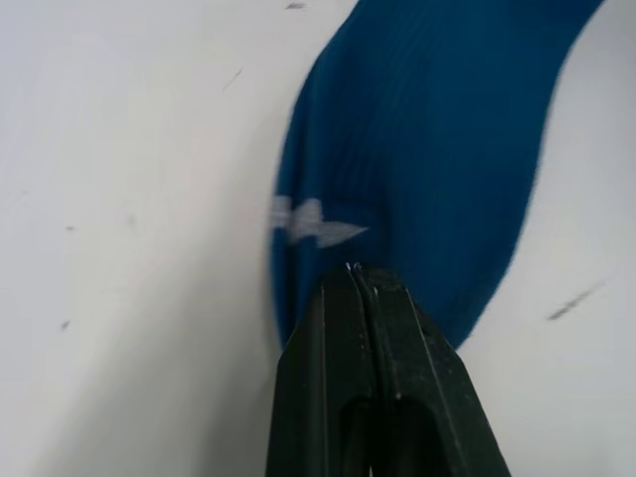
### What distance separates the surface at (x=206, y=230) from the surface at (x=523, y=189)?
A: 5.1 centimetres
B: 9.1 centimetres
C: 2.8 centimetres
B: 9.1 centimetres

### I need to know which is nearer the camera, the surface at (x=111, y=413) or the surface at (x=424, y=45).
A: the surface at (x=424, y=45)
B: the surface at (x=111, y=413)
B: the surface at (x=111, y=413)

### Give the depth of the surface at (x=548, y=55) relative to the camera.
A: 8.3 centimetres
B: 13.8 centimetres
B: 13.8 centimetres

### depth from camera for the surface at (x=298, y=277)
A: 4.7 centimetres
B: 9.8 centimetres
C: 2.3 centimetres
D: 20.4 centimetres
B: 9.8 centimetres

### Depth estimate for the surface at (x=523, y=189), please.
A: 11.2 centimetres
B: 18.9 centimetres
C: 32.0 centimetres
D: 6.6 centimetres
A: 11.2 centimetres

